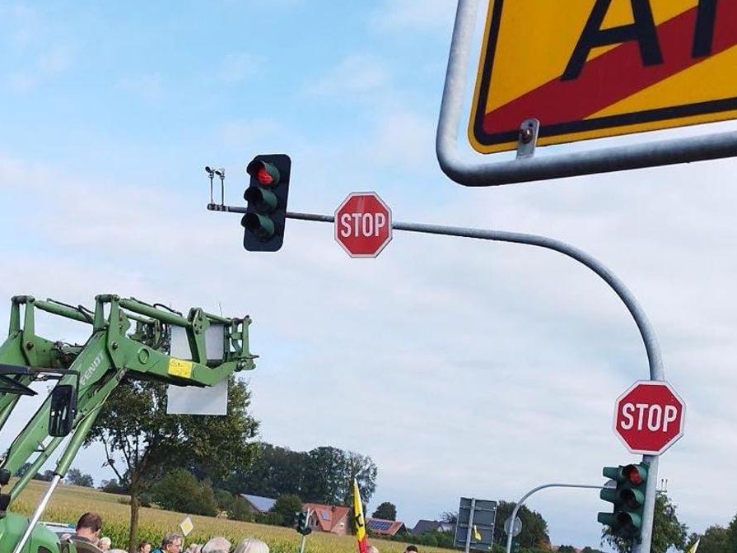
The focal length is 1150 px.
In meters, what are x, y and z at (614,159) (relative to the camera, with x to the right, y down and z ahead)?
(0.34, -0.16, 1.55)

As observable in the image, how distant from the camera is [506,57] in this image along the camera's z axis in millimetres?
1749

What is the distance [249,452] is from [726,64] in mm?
34776

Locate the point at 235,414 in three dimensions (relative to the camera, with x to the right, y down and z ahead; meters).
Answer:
(-3.99, 4.24, 35.47)

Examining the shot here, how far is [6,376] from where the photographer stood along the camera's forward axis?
8456 millimetres

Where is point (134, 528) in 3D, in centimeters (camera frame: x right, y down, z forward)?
(-633, 692, 3182)

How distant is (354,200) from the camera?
11985mm

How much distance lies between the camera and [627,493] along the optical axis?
12.3 metres

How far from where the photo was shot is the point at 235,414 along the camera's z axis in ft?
116

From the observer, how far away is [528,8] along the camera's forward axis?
5.75ft

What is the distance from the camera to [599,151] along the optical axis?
157cm

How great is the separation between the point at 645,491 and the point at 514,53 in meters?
11.0

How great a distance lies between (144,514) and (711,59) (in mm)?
48589

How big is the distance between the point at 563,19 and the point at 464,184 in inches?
11.1

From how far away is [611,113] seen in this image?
1582mm

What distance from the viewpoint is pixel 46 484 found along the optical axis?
32.1ft
